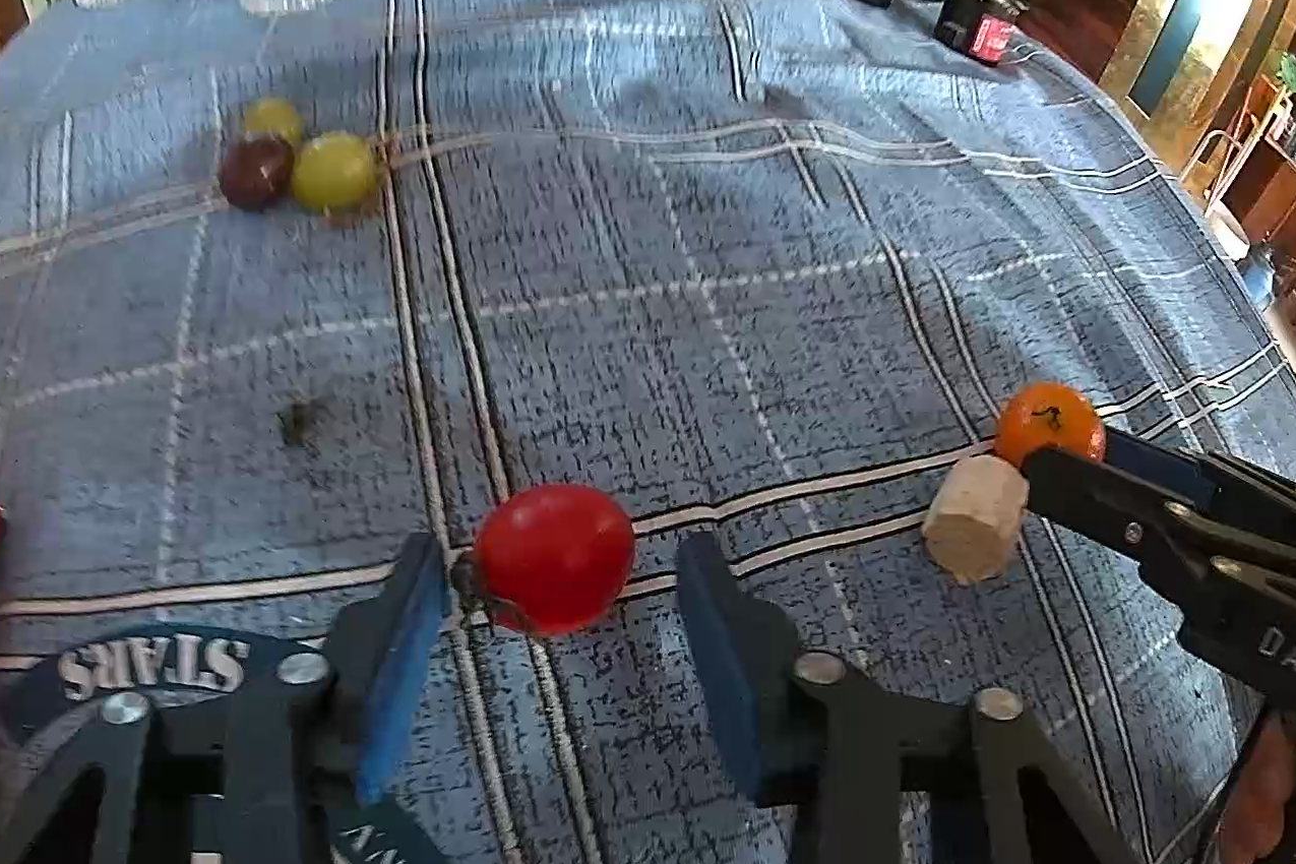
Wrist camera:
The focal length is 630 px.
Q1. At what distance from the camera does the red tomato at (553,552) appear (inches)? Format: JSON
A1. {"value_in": 4.3}

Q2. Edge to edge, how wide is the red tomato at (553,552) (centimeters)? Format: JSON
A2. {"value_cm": 3.0}

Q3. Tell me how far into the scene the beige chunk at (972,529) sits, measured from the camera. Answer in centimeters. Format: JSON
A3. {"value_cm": 12.1}

